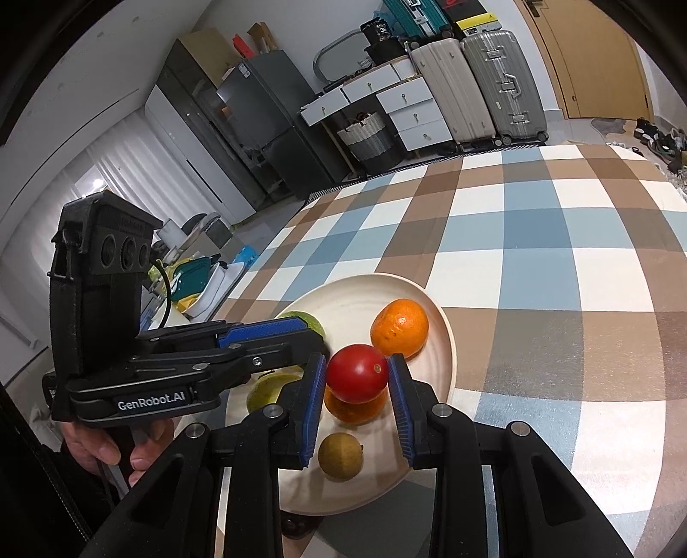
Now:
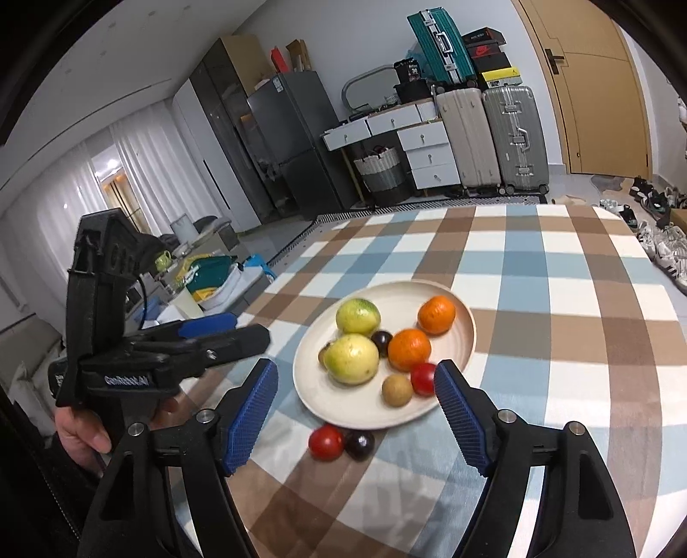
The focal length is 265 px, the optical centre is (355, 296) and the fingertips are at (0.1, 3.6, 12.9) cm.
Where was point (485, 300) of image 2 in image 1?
[480, 293]
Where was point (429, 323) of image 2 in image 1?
[384, 348]
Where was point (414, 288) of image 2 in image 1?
[376, 282]
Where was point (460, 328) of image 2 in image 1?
[437, 345]
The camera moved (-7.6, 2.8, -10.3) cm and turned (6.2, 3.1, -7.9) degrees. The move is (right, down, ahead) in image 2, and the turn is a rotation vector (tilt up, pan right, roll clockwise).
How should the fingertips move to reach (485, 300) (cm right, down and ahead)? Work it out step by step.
Match in image 1: (480, 293)
Lens distortion: small
With the camera's turn undone = (480, 293) rotated by (-6.2, -3.1, 7.9) degrees = (461, 337)
Disparity in y = 337 - 300 = 37 px
Pixels from centre = 337 - 296 = 41 px
Depth = (focal length * move down - pixels from centre * move ahead) / disparity = (265 * 2.8 - 41 * (-10.3)) / 37 = (742 - (-422.3)) / 37 = 1164.3 / 37 = 31.5 cm
Right of the camera ≈ 17.0 cm
Down from the camera ≈ 0.5 cm
From the fingertips = (right, down, depth) - fingertips = (17.0, 0.5, 31.5) - (0.1, 3.6, 12.9) = (16.9, -3.1, 18.6) cm
Between the fingers? no
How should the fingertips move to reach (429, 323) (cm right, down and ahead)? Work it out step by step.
Match in image 1: (384, 348)
Lens distortion: small
With the camera's turn undone = (384, 348) rotated by (-6.2, -3.1, 7.9) degrees = (361, 381)
Disparity in x = 361 - 429 = -68 px
Pixels from centre = 361 - 355 = 6 px
Depth = (focal length * move right - pixels from centre * move ahead) / disparity = (265 * (-7.6) - 6 * (-10.3)) / (-68) = (-2014 - (-61.8)) / (-68) = -1952.2 / (-68) = 28.7 cm
Right of the camera ≈ 8.2 cm
Down from the camera ≈ 3.0 cm
From the fingertips = (right, down, depth) - fingertips = (8.2, 3.0, 28.7) - (0.1, 3.6, 12.9) = (8.1, -0.6, 15.8) cm
Between the fingers? no
